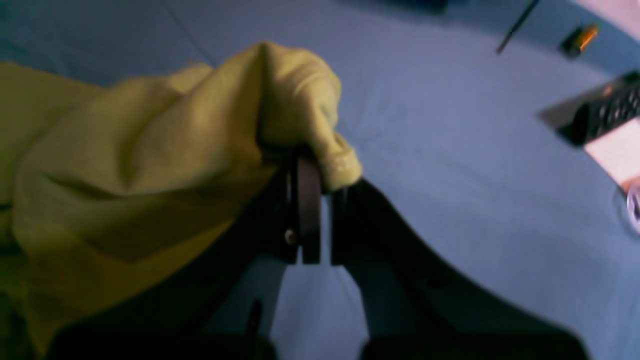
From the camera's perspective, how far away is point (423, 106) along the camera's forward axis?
257 mm

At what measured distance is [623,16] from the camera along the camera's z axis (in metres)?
0.298

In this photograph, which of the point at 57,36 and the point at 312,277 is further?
the point at 57,36

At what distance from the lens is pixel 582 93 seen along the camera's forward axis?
268mm

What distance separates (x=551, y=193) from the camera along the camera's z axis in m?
0.238

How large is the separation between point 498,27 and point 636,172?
18.8cm

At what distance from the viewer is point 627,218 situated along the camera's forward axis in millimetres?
234

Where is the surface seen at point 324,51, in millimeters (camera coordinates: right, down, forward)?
(3, -127, 270)

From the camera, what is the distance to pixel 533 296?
0.214 meters

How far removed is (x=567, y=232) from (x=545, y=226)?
2.0 cm

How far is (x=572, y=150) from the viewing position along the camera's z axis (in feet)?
0.822

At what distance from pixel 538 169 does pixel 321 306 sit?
0.224 meters

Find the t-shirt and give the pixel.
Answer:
[150, 159]

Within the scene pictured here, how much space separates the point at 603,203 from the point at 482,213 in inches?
4.46

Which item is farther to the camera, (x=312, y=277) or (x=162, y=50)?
(x=162, y=50)

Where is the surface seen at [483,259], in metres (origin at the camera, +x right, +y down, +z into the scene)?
(0.131, 0.064, 0.220)

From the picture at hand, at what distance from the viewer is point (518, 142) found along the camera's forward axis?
0.822ft
